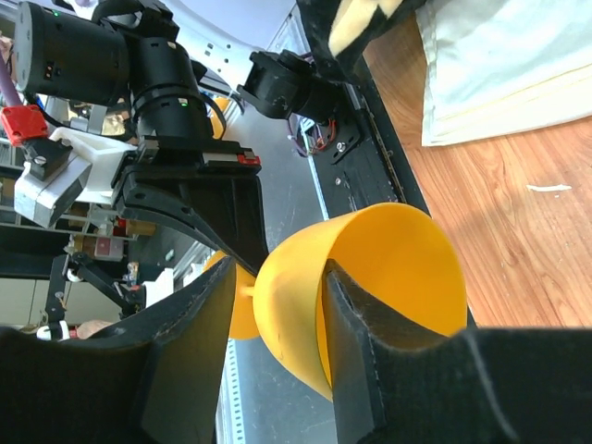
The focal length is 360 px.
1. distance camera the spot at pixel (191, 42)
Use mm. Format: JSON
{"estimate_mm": 479}
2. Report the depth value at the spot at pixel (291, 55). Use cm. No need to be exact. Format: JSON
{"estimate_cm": 47}
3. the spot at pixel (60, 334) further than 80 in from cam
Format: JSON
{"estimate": false}
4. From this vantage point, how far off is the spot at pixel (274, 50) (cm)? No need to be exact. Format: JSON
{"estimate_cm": 77}
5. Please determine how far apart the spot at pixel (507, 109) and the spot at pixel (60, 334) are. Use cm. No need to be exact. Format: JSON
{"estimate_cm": 105}
